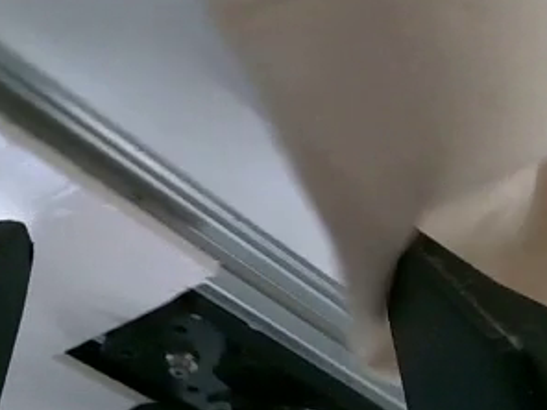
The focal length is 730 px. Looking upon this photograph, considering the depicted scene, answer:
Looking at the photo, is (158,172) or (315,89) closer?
(315,89)

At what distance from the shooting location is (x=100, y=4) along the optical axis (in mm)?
198

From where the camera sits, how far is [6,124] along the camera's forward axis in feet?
0.775

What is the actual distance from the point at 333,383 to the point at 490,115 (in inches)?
8.26

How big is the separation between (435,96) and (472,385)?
7.8 cm

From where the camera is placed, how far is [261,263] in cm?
28.7

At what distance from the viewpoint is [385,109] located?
0.161m

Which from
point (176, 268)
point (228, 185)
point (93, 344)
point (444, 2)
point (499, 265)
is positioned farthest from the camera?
point (93, 344)

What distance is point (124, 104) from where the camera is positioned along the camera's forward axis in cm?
22.7

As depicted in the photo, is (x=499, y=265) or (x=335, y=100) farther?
(x=499, y=265)

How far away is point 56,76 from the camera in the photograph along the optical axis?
0.729 feet

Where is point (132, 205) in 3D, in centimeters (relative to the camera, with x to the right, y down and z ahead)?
(-5.2, 0.0, 26.2)

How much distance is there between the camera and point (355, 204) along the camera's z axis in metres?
0.164

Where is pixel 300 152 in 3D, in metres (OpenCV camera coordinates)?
(0.006, -0.012, 0.166)

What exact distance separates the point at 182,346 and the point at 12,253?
7.81 inches

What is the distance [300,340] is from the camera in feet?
1.072

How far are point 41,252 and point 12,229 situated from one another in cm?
15.7

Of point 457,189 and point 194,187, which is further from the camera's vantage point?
point 194,187

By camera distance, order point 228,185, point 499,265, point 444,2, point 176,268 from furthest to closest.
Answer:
point 176,268 > point 228,185 > point 499,265 > point 444,2

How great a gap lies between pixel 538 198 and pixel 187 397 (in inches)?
9.27

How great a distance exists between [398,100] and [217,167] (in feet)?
0.313

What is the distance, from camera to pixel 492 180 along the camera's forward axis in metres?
0.161

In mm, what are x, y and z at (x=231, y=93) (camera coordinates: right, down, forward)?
(-13, -34, 217)
